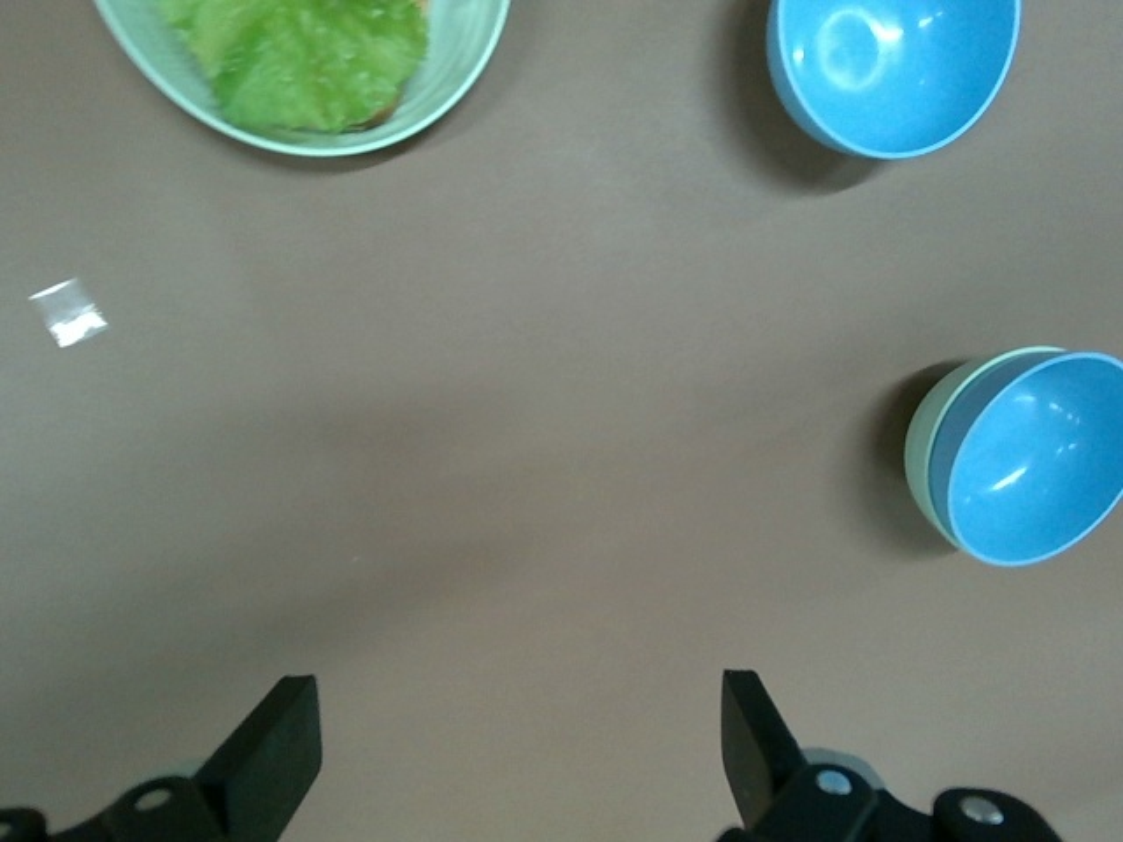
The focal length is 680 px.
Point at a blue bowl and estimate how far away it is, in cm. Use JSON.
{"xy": [879, 78], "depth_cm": 39.1}
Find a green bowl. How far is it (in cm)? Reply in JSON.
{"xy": [465, 27], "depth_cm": 35.0}
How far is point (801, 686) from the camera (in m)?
0.479
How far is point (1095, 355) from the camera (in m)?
0.378
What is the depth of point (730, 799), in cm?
48.8
